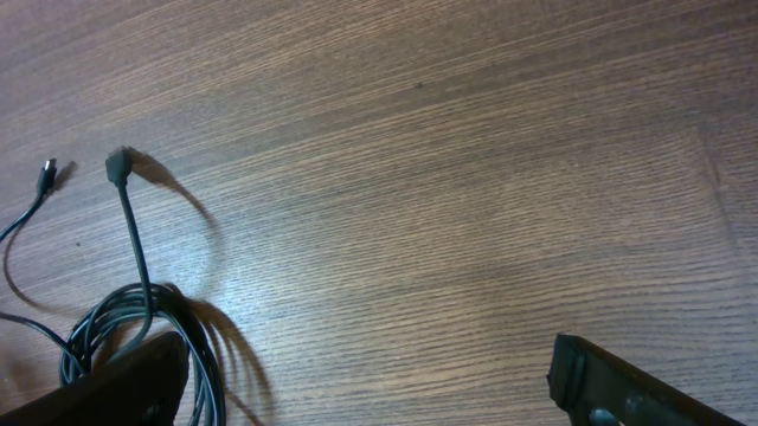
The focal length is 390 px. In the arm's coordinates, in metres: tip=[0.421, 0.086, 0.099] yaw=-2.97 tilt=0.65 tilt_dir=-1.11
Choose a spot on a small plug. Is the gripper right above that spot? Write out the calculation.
Small plug: at (120, 161)
Spot straight below the gripper: (420, 317)
Error right in the image ~ -0.199 m
Error up in the image ~ 0.095 m
Image right, in the arm's axes = (cos(yaw), sin(yaw)) = (cos(-2.97), sin(-2.97)) = (-0.985, -0.171)
Image up, in the arm's axes = (-sin(yaw), cos(yaw)) = (0.171, -0.985)
Move = error right * image right + error up * image up = -0.199 * (-0.985, -0.171) + 0.095 * (0.171, -0.985) = (0.212, -0.060) m
Target = tip + move = (0.421, 0.086) + (0.212, -0.060) = (0.633, 0.026) m
Distance to move = sqrt(0.212**2 + (-0.060)**2) = 0.220 m
Lined up (within 0.02 m)? 0.220 >= 0.02, so no
